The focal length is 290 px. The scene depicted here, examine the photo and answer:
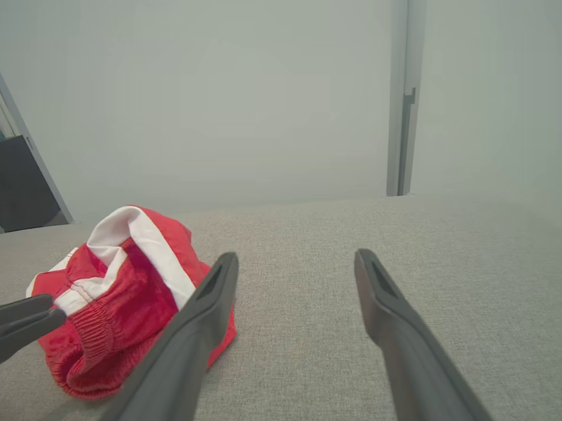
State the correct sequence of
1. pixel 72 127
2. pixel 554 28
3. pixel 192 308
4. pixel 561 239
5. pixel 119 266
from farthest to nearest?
pixel 72 127, pixel 554 28, pixel 561 239, pixel 119 266, pixel 192 308

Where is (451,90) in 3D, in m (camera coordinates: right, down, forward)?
(0.391, -0.276, 0.665)

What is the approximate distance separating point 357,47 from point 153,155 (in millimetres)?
572

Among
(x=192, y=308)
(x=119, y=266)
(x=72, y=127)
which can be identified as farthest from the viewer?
(x=72, y=127)

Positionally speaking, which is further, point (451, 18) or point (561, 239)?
point (451, 18)

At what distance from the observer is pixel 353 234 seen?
36.8cm

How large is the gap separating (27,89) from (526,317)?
1076 millimetres

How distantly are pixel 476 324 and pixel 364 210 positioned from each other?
24.3 cm

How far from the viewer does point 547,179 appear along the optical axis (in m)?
0.725

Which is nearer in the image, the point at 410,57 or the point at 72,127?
the point at 410,57

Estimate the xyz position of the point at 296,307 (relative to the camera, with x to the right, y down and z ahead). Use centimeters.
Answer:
(1.4, 9.0, 26.1)

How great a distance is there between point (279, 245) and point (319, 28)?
52.1 cm

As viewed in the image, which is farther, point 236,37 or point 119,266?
point 236,37

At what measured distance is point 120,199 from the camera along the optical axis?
0.870 metres

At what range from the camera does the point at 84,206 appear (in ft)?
2.941

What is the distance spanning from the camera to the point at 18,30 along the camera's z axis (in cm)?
69.8

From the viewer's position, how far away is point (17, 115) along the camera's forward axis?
0.782m

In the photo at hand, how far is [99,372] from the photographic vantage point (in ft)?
0.632

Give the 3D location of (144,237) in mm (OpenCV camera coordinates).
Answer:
(-94, 19, 201)

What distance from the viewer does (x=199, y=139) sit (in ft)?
2.534

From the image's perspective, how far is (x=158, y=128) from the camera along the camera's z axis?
0.770 metres

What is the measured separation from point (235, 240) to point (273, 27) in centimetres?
50.7

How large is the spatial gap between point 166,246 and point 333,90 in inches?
23.94
